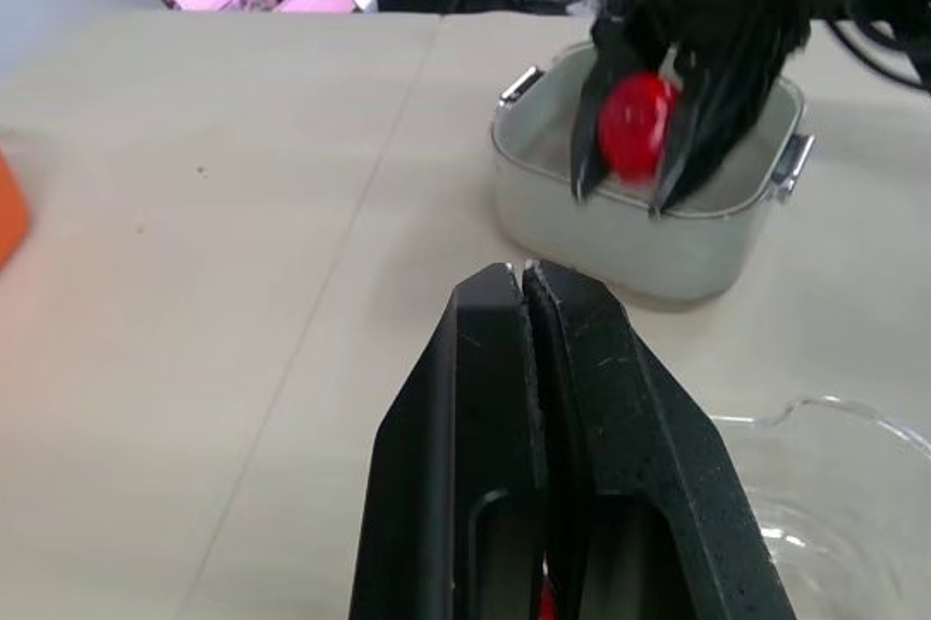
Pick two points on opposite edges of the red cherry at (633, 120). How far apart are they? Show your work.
Real span: about 3.7 cm
Opposite edges: (618, 176), (647, 73)
Apparent span = sqrt((647 - 618)^2 + (176 - 73)^2) = 107 px
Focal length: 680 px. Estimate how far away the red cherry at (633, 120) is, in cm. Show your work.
Depth = focal length * real span / apparent span = 680 * 3.7 / 107 = 23.5 cm
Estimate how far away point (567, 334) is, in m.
0.07
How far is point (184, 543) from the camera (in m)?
0.28
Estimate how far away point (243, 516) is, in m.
0.29
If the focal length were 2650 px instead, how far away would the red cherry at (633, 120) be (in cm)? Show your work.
Depth = focal length * real span / apparent span = 2650 * 3.7 / 107 = 91.6 cm
